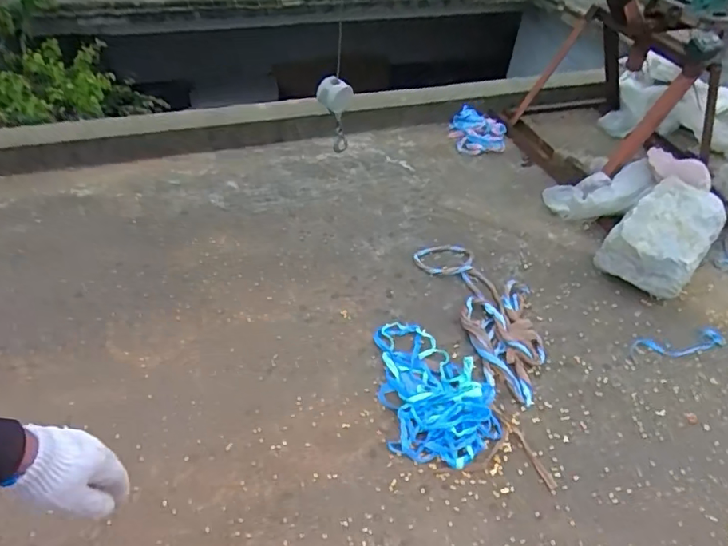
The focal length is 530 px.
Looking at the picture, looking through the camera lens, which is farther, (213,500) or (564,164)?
(564,164)

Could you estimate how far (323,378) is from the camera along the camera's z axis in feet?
5.249

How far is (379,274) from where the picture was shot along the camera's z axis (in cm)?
199.4

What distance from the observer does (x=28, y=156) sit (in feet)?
8.046

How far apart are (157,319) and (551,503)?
1351 millimetres

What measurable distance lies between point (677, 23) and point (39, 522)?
2976 millimetres

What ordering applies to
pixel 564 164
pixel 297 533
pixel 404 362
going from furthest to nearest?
pixel 564 164 > pixel 404 362 > pixel 297 533

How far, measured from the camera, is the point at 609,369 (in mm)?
1725

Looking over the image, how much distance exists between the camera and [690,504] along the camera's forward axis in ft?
4.573

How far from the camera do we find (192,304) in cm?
183.2

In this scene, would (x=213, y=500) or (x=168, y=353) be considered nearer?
(x=213, y=500)

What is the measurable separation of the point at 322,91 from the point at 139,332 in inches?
47.33

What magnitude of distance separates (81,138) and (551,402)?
2419 mm

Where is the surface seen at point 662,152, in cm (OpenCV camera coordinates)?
(140.5, -56.4, 247.0)

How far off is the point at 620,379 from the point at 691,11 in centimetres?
167.9

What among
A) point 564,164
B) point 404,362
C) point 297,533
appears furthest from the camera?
point 564,164

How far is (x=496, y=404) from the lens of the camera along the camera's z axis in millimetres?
1574

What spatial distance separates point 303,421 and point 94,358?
71.7 cm

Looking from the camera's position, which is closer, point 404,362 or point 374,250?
point 404,362

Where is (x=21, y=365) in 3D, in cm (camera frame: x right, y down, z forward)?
(-105.3, 28.4, 161.9)

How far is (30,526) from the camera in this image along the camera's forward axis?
1.258 m

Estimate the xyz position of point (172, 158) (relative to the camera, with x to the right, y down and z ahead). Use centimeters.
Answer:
(-94.6, -56.4, 259.1)

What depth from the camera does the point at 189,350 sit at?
169.2 cm
